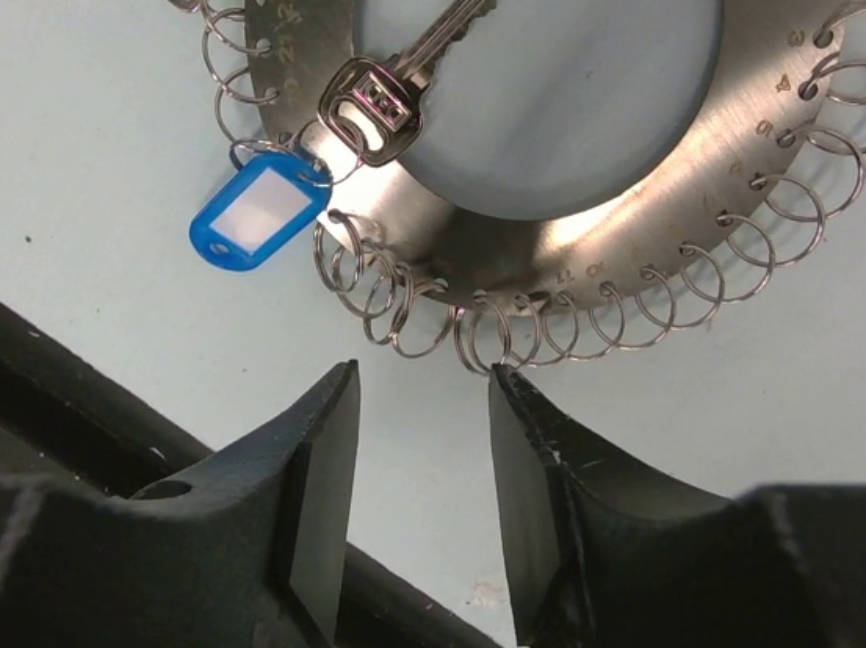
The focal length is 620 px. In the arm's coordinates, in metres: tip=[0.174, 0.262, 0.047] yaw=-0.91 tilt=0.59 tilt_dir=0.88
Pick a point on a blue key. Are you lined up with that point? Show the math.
Blue key: pixel (281, 193)
Where the gripper would land: (442, 326)
Gap right in the image ≈ -0.042 m
Gap up in the image ≈ 0.040 m
Image right, in the arm's axes = (cos(yaw), sin(yaw)) = (cos(-0.91), sin(-0.91)) = (0.614, -0.790)
Image up, in the arm's axes = (-sin(yaw), cos(yaw)) = (0.790, 0.614)
Move = gap right × image right + gap up × image up = -0.042 × (0.614, -0.790) + 0.040 × (0.790, 0.614) = (0.006, 0.058) m
Target = tip + move = (0.174, 0.262) + (0.006, 0.058) = (0.180, 0.320) m
Distance to move = √(0.006² + 0.058²) = 0.058 m
Lined up (within 0.02 m)? 0.058 ≥ 0.02, so no
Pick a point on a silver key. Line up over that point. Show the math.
Silver key: pixel (384, 93)
Where the gripper would land: (442, 326)
Gap right in the image ≈ -0.013 m
Gap up in the image ≈ 0.066 m
Image right, in the arm's axes = (cos(yaw), sin(yaw)) = (cos(-0.91), sin(-0.91)) = (0.614, -0.790)
Image up, in the arm's axes = (-sin(yaw), cos(yaw)) = (0.790, 0.614)
Move = gap right × image right + gap up × image up = -0.013 × (0.614, -0.790) + 0.066 × (0.790, 0.614) = (0.044, 0.051) m
Target = tip + move = (0.174, 0.262) + (0.044, 0.051) = (0.218, 0.313) m
Distance to move = √(0.044² + 0.051²) = 0.067 m
Lined up to begin with (within 0.02 m)? 0.067 ≥ 0.02, so no
